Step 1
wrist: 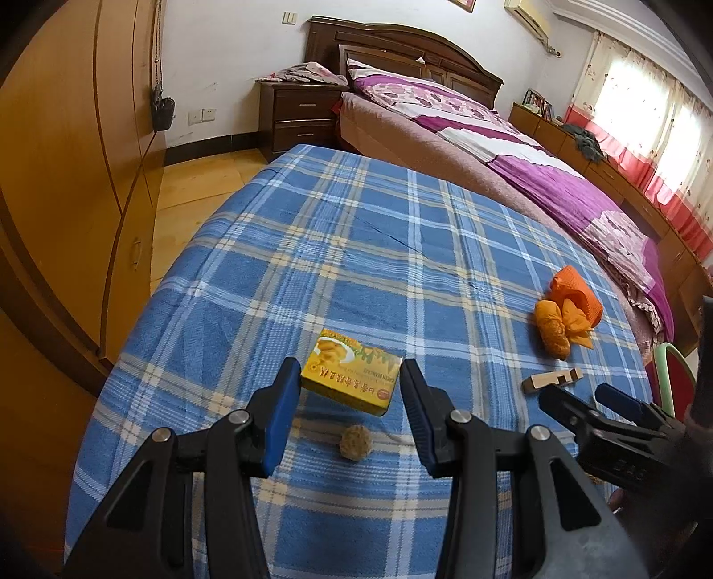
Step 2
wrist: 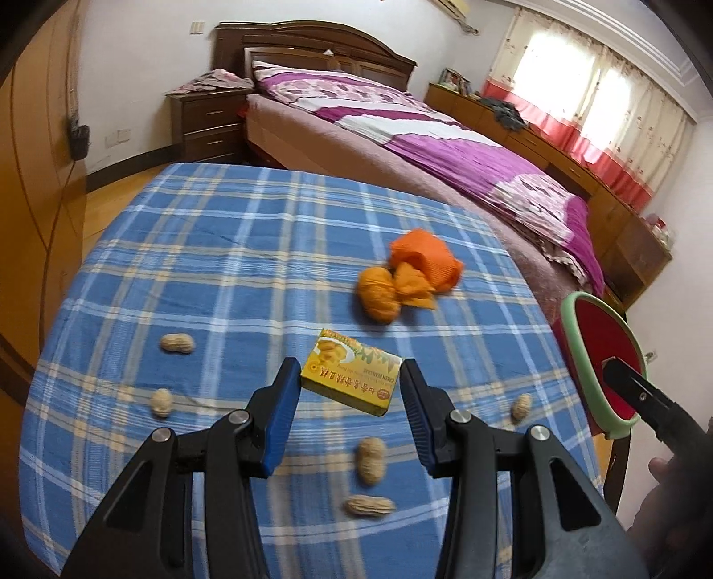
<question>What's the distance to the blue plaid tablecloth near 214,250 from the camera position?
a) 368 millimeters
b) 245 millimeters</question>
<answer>b</answer>
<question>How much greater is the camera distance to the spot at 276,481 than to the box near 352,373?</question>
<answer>22 millimeters.</answer>
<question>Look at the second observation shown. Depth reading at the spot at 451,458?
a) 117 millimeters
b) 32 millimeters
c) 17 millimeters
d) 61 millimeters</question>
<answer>d</answer>
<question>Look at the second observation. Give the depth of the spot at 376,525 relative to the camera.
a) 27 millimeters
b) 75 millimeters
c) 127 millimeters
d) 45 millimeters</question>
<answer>c</answer>
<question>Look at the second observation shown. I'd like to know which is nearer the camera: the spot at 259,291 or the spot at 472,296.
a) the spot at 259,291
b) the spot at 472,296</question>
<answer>a</answer>
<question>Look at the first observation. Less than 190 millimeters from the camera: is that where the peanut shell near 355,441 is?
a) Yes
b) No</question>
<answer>a</answer>
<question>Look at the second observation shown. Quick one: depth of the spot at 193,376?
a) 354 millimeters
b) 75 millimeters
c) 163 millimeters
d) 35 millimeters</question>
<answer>c</answer>
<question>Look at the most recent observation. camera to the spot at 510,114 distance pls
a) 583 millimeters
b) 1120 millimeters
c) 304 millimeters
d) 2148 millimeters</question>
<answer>d</answer>
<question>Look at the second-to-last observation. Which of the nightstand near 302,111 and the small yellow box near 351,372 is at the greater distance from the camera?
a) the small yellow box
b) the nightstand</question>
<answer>b</answer>
